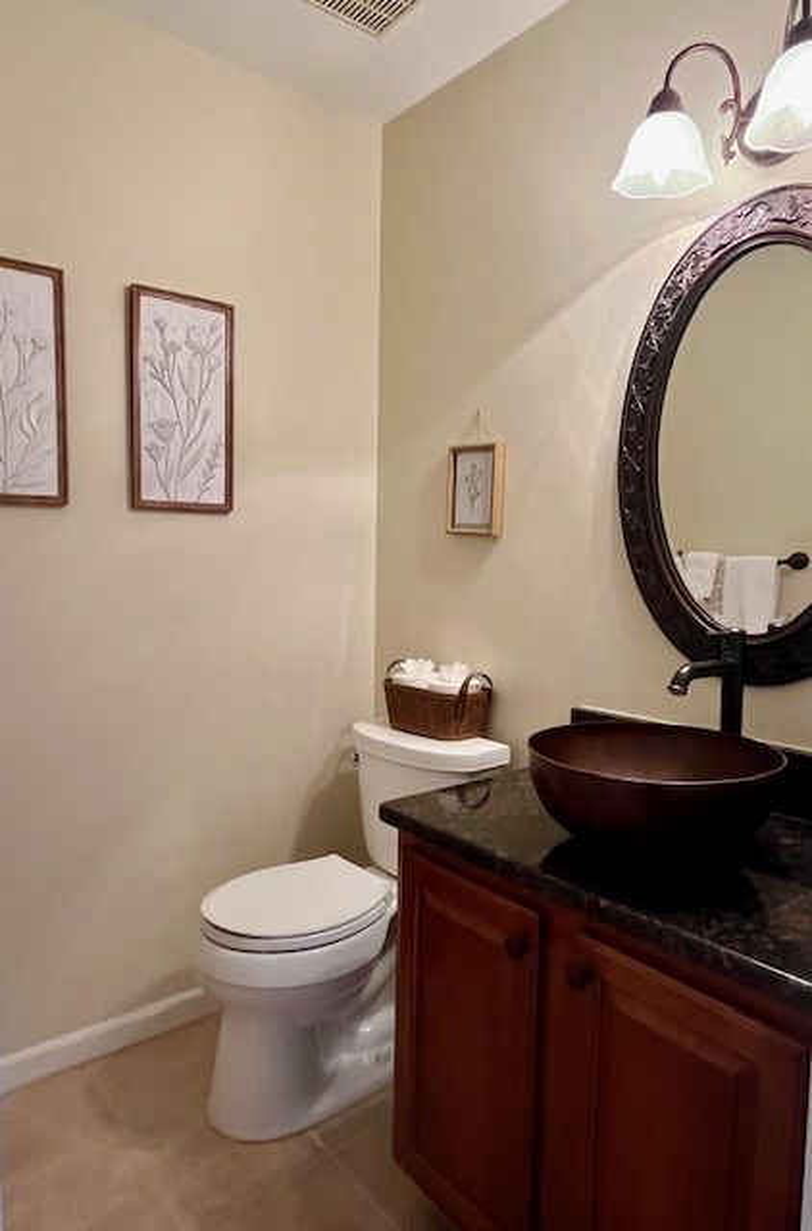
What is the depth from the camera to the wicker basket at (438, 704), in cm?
207.4
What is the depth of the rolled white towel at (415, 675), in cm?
215.6
